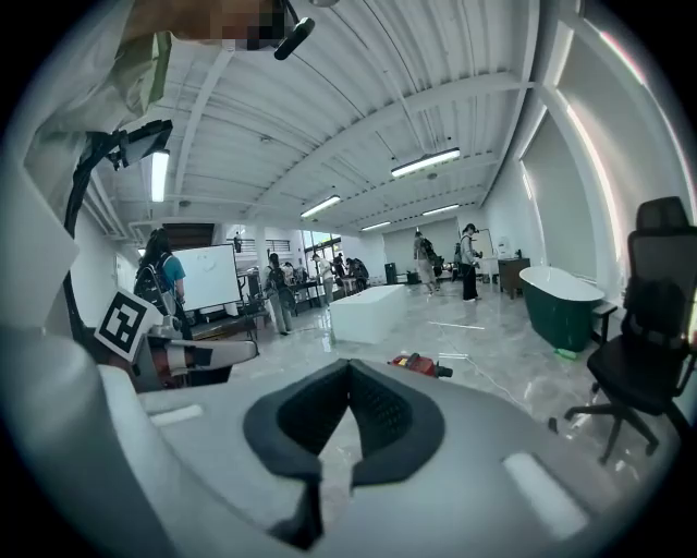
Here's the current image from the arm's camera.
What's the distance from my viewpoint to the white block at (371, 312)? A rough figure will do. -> 7 feet
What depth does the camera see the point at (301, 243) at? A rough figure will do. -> 16 feet
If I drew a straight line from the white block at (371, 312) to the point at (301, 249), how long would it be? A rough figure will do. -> 12 feet
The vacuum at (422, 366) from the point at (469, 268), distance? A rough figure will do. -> 10 feet
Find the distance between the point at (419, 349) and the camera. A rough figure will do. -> 6 feet
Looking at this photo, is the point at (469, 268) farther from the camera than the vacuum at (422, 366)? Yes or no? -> yes
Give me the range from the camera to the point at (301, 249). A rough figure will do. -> 16 feet
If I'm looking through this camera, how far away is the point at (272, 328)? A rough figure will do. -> 11 feet
